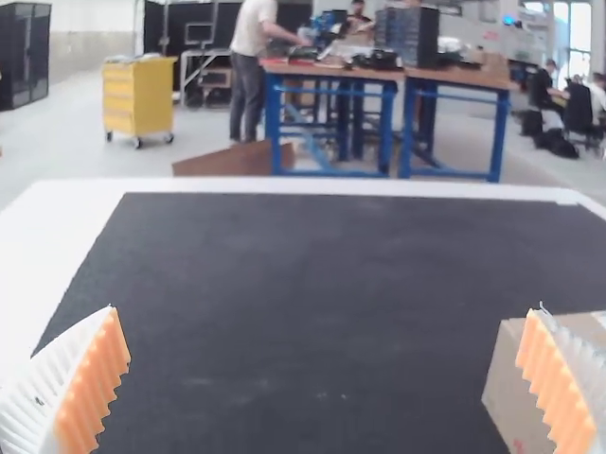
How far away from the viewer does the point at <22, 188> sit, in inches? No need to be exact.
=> That's 126 inches.
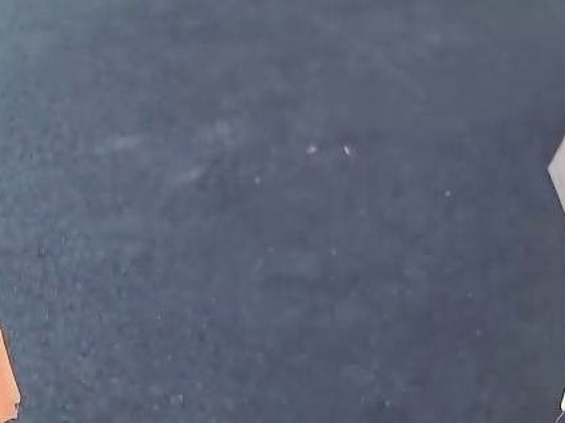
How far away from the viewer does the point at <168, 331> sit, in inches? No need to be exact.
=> That's 14 inches.
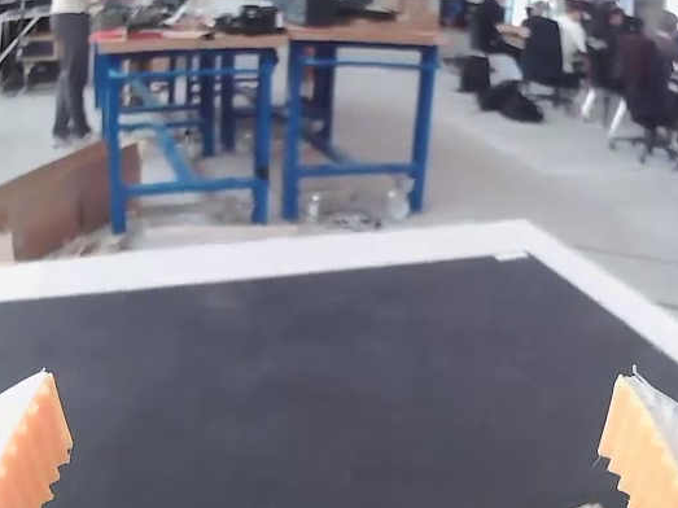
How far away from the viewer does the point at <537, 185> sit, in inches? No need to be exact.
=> That's 176 inches.
